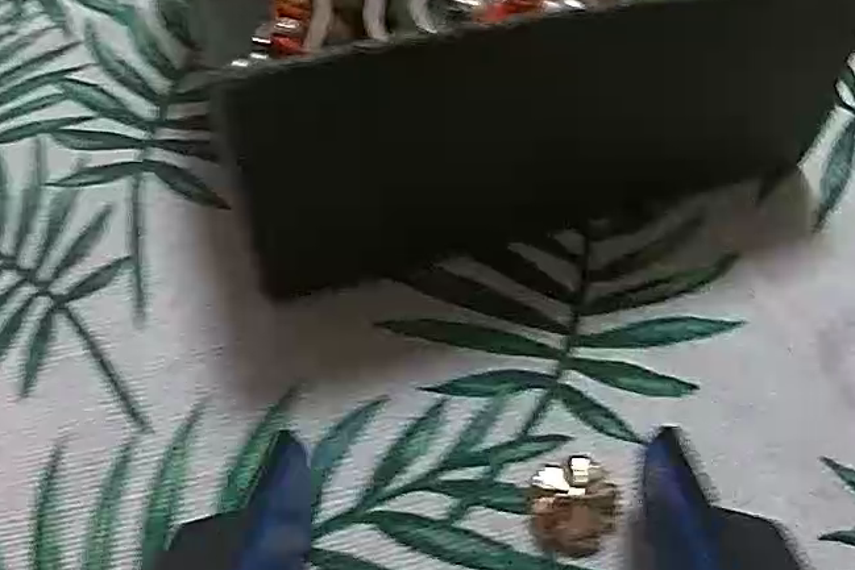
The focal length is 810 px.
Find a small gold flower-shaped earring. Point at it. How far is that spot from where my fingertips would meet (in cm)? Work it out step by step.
Where the fingertips would meet: pixel (476, 456), depth ≈ 13.1 cm
Small gold flower-shaped earring: pixel (573, 506), depth ≈ 12.7 cm
Forward = object depth − fingertip depth = 12.7 − 13.1 = -0.4 cm
Right of the fingertips ≈ 1.6 cm
Down from the fingertips ≈ 0.8 cm
Distance = √(forward² + right² + down²) = √((-0.4)² + 1.6² + 0.8²) = 1.8 cm
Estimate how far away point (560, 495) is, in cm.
12.8
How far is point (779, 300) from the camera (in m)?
0.16
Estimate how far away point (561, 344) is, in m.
0.15
